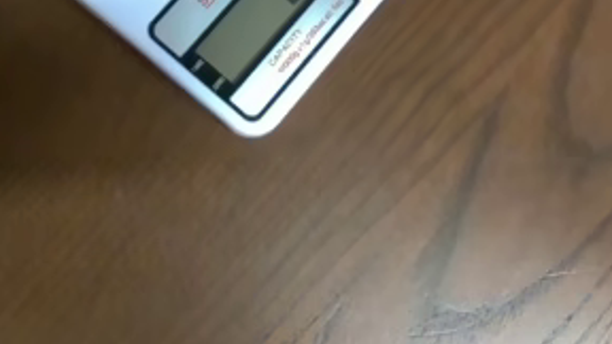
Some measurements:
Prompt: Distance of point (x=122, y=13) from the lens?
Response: ~260 mm

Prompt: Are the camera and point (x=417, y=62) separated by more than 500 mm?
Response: no

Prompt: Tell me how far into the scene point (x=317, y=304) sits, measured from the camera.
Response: ~286 mm

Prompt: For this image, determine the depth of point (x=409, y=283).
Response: ~290 mm

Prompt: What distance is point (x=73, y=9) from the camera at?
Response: ~281 mm

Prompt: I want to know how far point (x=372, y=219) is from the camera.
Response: ~290 mm

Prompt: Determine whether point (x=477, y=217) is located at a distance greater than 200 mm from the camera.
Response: yes

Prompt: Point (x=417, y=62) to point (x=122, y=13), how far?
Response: ~124 mm

